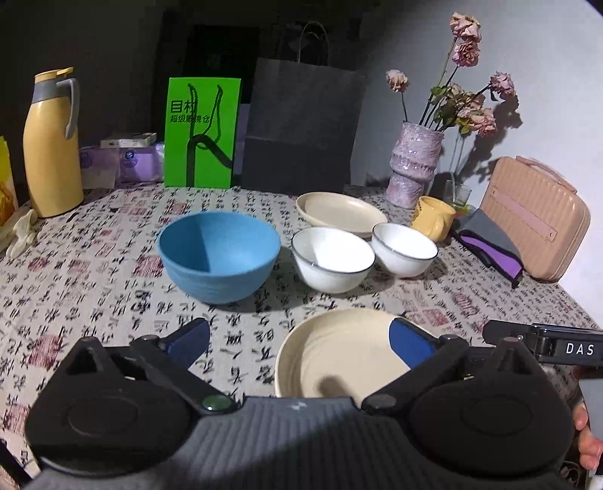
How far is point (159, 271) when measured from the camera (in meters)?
0.371

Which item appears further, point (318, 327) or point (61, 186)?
point (61, 186)

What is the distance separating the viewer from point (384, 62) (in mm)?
1529

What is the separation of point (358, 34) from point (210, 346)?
2572 mm

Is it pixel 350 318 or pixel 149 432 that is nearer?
pixel 149 432

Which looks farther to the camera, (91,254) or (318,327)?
(91,254)

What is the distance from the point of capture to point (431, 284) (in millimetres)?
457

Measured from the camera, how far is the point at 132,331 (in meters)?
0.271

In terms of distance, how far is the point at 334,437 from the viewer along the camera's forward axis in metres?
0.048

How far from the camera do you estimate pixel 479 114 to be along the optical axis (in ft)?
1.810

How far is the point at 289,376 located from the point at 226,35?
498.4 centimetres

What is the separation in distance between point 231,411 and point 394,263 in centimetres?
39.8

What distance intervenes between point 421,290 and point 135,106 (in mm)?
3237

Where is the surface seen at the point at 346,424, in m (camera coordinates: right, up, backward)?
(0.010, -0.037, -0.052)

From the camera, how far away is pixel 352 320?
0.324 m

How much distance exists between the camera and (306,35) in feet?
8.241

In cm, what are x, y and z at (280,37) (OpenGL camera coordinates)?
(-22.8, 241.7, -250.6)

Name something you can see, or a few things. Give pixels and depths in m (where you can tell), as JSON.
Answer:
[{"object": "yellow jug", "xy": [51, 147]}, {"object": "green bag", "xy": [202, 132], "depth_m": 0.602}, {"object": "blue bowl", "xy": [219, 256], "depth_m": 0.403}, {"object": "cream plate", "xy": [339, 354], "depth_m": 0.296}, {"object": "black paper bag", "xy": [302, 128], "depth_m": 0.624}, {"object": "purple-grey cloth", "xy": [492, 252], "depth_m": 0.538}]
